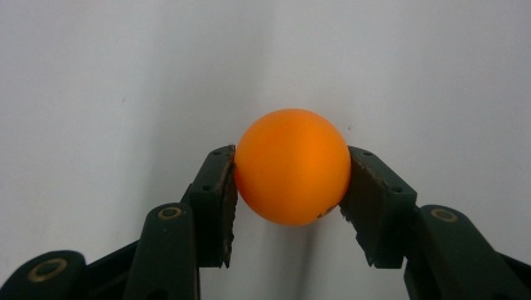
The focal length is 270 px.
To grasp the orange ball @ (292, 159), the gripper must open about 35 mm.
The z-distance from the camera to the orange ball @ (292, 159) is 74 mm.
